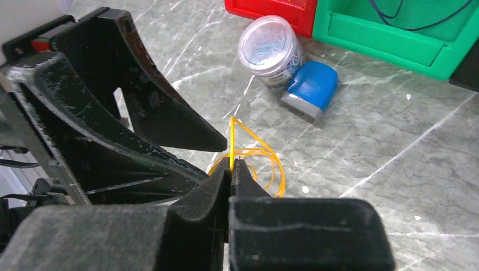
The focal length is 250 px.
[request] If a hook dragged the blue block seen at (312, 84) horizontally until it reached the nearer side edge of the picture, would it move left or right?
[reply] Right.
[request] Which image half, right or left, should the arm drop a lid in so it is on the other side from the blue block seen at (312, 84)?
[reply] Left.
